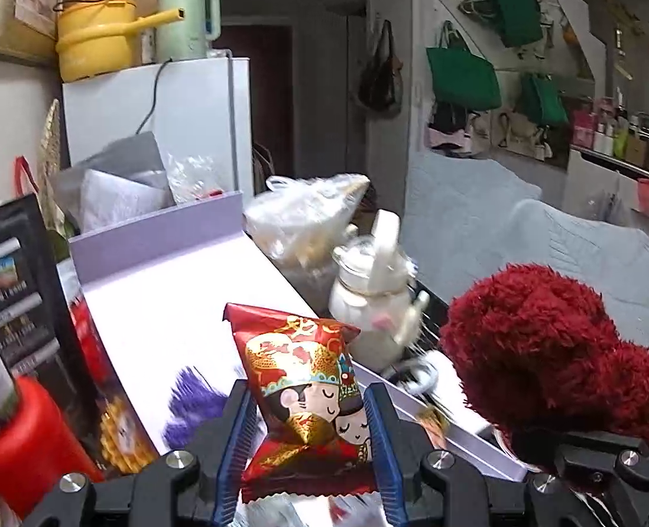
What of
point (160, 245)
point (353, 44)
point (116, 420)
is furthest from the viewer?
point (353, 44)

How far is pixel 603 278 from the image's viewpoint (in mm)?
449

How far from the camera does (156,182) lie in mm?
492

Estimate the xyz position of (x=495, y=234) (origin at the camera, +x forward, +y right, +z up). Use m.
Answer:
(0.776, 0.395, 0.074)

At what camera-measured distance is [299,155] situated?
384.9 centimetres

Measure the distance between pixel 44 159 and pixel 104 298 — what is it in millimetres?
299

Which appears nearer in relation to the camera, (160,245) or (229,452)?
(229,452)

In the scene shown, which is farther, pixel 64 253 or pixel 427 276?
pixel 427 276

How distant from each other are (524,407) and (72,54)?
3.420 ft

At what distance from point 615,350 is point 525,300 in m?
0.042

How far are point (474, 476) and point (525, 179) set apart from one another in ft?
8.088

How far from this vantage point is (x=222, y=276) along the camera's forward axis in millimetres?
409

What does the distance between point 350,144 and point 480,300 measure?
3.102 metres

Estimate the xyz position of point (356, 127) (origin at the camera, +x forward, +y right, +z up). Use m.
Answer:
(2.917, 0.274, 1.155)

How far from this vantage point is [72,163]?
2.512 ft

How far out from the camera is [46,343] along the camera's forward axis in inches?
10.16

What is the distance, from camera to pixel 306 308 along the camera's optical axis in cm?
41.4

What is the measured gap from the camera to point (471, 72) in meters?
1.658

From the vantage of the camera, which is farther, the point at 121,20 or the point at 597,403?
the point at 121,20

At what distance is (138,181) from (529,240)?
0.627 metres

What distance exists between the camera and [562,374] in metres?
0.095

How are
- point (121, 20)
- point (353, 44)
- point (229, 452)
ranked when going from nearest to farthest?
point (229, 452) → point (121, 20) → point (353, 44)

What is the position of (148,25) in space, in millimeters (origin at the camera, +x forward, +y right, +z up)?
(665, -412, 593)
